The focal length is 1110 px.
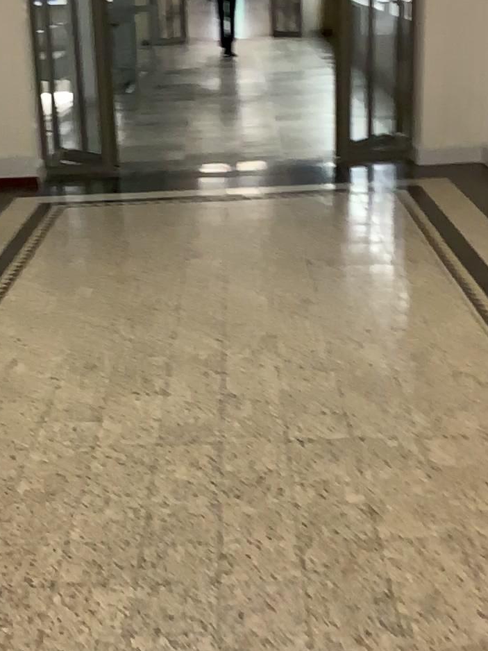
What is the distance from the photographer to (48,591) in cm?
266

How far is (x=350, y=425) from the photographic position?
3.56 meters

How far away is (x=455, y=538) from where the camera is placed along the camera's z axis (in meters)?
2.86

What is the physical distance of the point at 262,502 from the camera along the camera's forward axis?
3.08 metres

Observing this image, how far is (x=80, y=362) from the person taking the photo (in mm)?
4162

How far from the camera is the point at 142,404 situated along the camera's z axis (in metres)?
3.77

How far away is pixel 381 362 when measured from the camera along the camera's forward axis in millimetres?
4063

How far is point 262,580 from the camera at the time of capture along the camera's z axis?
2697 mm
